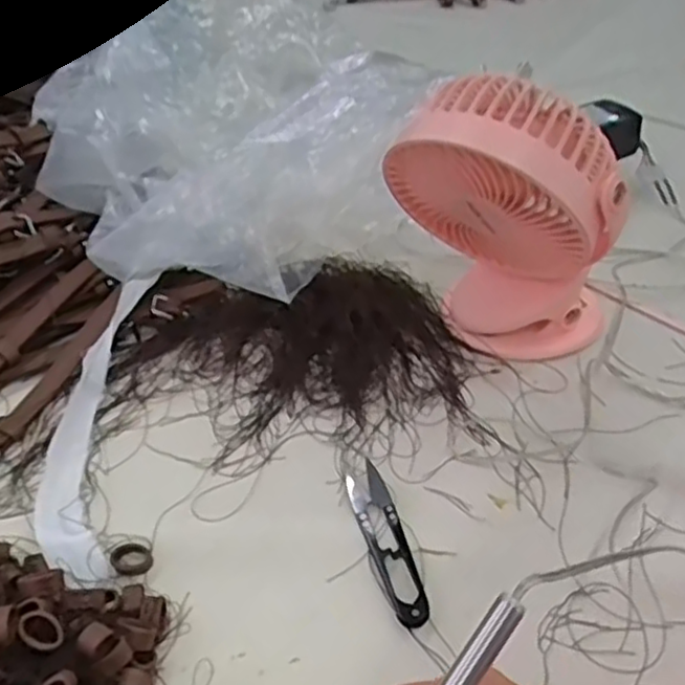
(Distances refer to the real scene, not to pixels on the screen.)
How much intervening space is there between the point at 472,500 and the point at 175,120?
30.7 cm

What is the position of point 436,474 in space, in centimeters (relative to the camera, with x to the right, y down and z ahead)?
(5.6, 8.0, 43.5)

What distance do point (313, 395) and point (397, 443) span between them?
0.216 ft

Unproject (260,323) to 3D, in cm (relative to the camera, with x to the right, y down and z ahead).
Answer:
(-5.8, -1.4, 50.9)

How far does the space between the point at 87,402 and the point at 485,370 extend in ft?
0.857

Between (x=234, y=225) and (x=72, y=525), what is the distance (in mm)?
199

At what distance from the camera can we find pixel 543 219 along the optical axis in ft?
1.328

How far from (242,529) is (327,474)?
2.38 inches

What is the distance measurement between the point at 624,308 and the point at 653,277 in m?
0.082

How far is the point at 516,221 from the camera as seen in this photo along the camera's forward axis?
0.427 m

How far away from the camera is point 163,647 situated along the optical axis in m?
0.359

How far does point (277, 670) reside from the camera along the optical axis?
1.159ft

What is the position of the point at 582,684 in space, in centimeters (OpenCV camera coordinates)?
(11.6, 16.6, 35.0)

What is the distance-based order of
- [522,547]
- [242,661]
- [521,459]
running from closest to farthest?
[242,661]
[522,547]
[521,459]

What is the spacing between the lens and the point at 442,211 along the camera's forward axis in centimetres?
46.3

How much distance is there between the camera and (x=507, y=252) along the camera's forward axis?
46.9 cm

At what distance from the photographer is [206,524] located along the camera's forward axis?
1.342 feet

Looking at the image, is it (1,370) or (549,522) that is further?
(1,370)

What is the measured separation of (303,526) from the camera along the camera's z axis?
0.411 m

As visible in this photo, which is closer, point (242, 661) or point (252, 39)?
point (242, 661)

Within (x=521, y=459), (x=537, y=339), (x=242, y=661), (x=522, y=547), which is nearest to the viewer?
(x=242, y=661)

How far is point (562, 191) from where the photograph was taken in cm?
38.3
